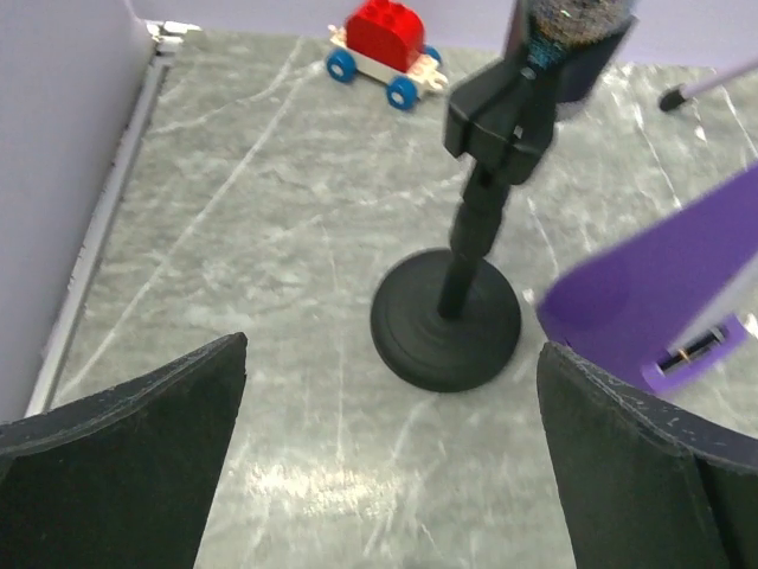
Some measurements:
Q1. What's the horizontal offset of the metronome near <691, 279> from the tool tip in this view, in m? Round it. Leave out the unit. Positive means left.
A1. -0.15

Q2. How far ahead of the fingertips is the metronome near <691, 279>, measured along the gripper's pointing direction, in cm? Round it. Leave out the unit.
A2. 8

